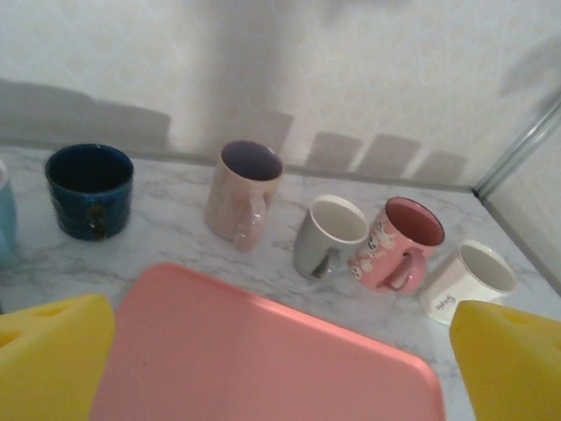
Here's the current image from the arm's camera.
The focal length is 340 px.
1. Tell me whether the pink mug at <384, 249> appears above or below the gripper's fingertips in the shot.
above
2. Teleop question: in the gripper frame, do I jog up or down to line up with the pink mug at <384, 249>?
down
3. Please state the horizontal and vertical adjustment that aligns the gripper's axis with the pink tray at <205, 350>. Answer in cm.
left by 8.3 centimeters and down by 23.8 centimeters
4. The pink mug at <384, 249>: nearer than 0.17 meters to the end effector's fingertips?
no
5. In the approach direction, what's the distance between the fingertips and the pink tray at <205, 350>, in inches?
6.8 inches
